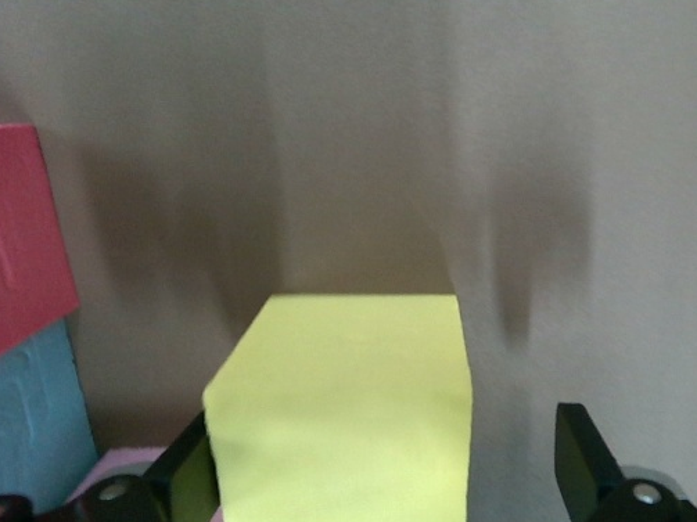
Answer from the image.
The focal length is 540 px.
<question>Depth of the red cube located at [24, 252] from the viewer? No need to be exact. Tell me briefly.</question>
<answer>The camera is 16 cm from the red cube located at [24, 252].</answer>
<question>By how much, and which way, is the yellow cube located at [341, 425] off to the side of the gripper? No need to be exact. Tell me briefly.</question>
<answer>That's 1 cm to the left.</answer>
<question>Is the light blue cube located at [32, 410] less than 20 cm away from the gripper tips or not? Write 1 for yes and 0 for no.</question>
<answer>1</answer>
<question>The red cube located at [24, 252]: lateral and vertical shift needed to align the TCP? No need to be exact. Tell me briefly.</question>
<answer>Adjust 11 cm to the left and 6 cm up.</answer>
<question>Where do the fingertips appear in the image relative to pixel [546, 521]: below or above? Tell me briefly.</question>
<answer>In the image, the fingertips are above pixel [546, 521].</answer>
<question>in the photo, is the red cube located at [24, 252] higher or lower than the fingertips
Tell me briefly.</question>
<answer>In the photo, the red cube located at [24, 252] appears higher than the fingertips.</answer>
